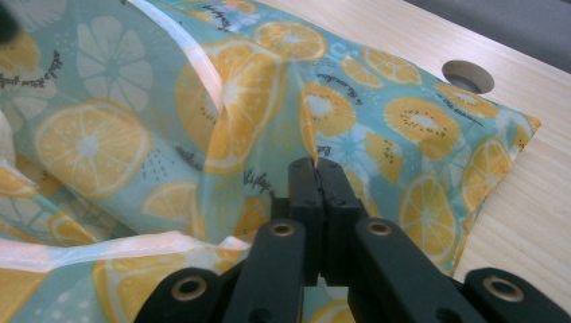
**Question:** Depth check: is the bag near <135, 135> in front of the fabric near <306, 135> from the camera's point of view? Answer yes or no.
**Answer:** No

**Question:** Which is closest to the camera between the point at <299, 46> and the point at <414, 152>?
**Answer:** The point at <414, 152>

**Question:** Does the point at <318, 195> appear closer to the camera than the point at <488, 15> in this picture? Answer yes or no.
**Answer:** Yes

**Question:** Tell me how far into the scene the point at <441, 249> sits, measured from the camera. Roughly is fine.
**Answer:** 17 cm

